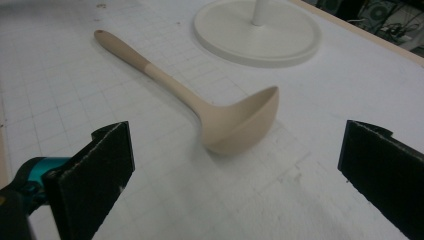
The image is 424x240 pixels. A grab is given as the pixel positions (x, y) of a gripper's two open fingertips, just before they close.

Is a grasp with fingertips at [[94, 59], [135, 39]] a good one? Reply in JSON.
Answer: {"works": true}

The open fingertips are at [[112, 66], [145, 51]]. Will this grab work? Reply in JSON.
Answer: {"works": true}

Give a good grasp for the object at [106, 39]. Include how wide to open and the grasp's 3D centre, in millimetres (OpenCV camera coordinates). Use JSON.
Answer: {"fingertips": [[125, 70], [149, 57]], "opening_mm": 38, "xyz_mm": [-98, -74, 286]}

